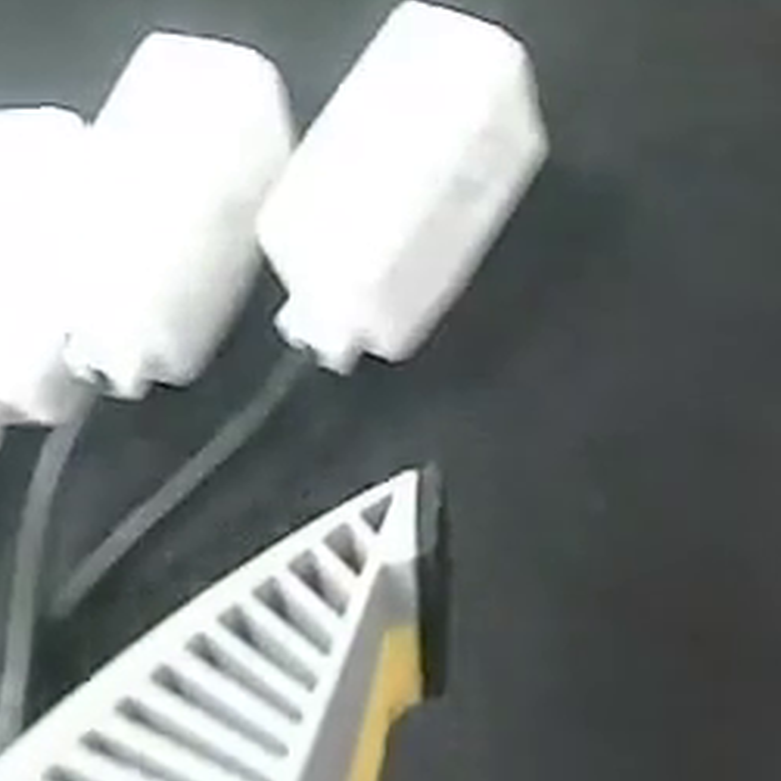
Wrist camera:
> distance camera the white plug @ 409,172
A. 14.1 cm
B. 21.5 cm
B
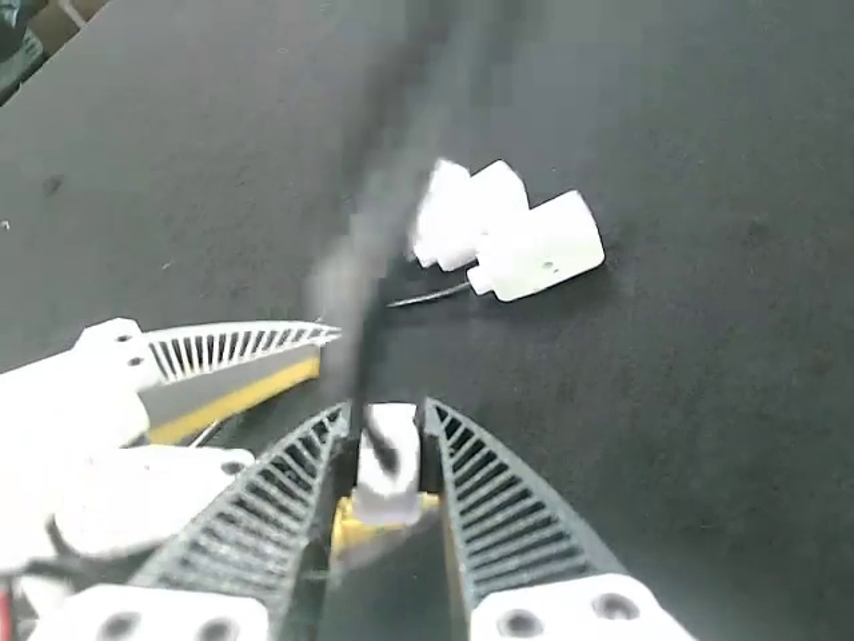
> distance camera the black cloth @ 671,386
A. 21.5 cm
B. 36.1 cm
A
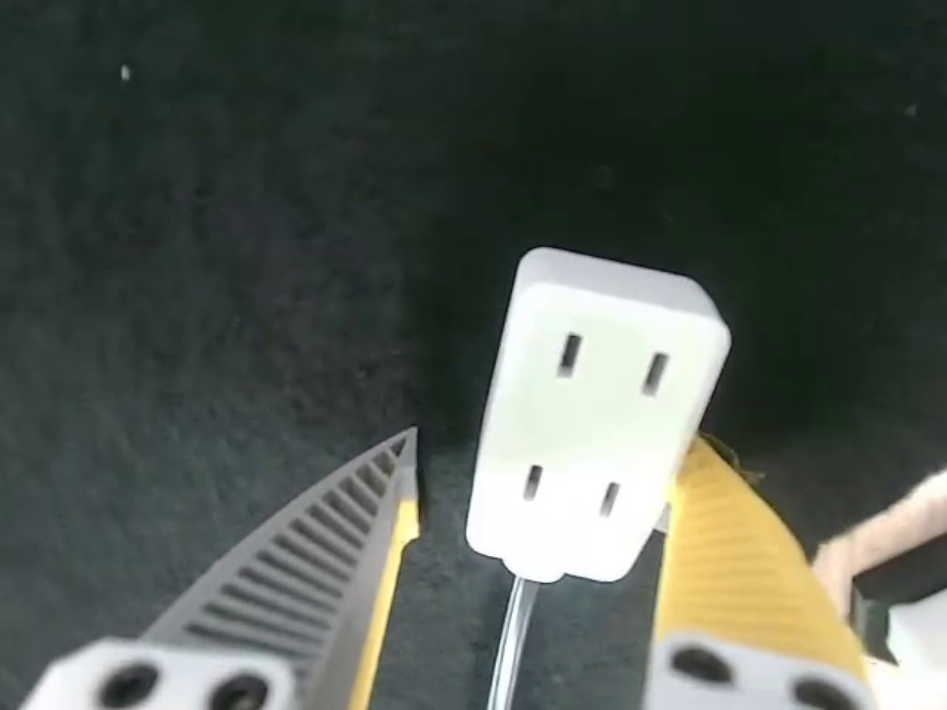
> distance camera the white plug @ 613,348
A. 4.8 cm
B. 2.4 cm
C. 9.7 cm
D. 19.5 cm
C
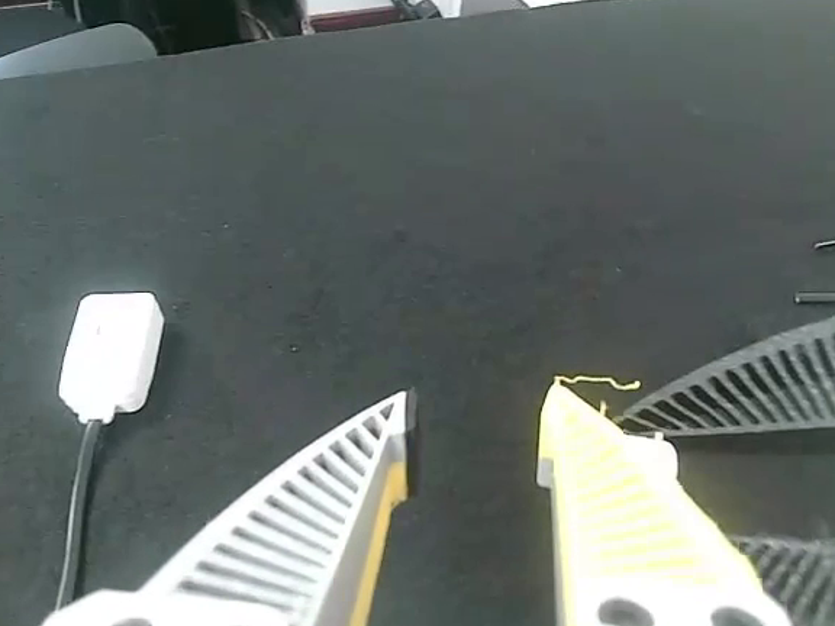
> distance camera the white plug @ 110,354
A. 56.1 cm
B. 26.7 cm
B
